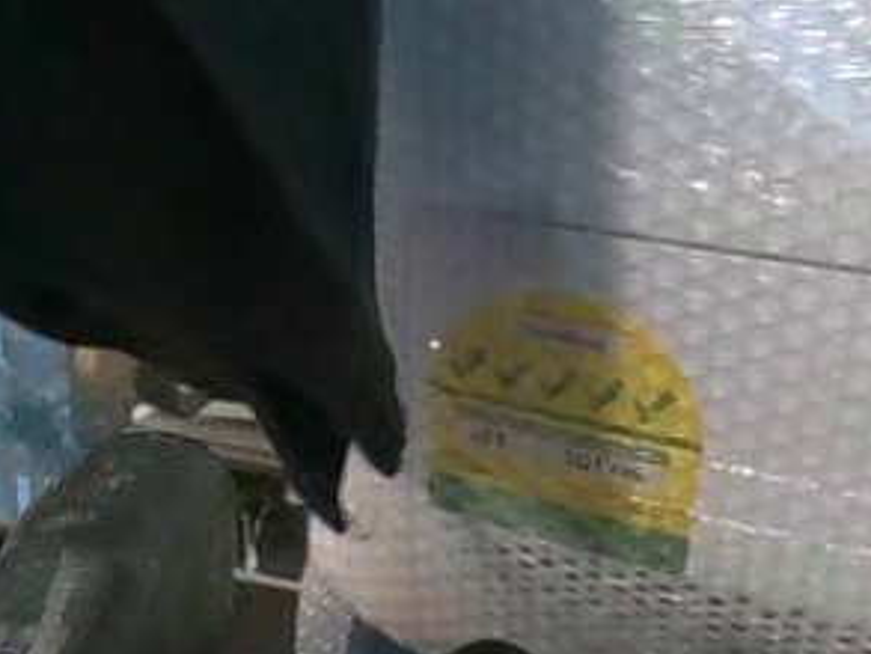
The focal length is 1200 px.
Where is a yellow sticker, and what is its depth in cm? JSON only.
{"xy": [560, 420], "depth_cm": 33.9}
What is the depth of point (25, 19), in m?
0.178
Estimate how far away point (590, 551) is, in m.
0.356
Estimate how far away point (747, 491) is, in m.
0.327
